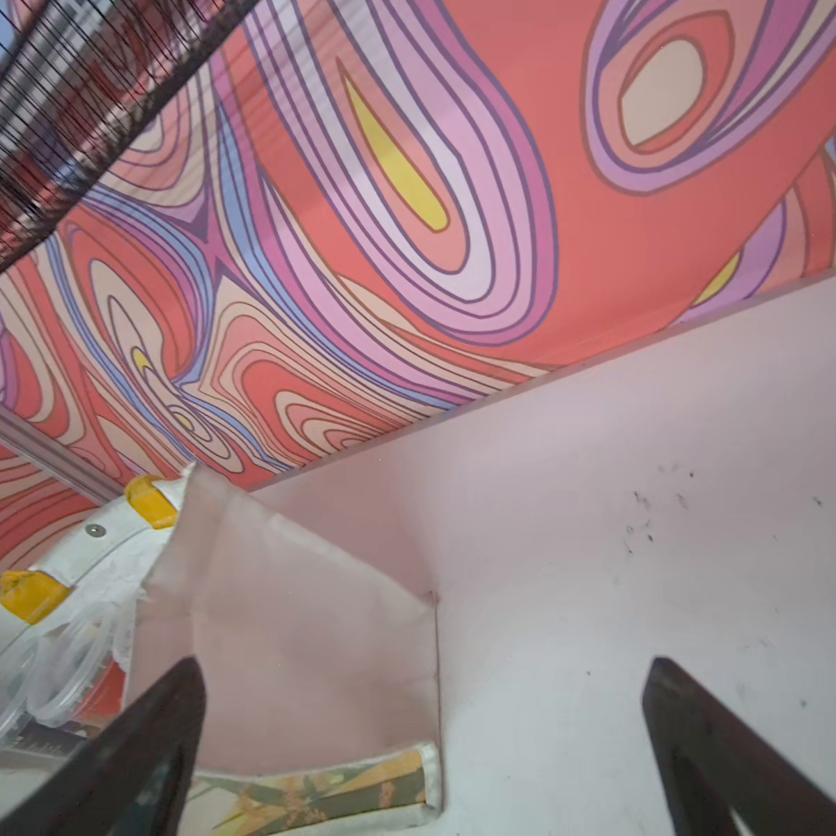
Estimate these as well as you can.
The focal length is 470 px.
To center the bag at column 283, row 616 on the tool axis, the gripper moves 0.090 m left and 0.148 m down.
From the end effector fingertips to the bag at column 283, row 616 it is 0.228 m.
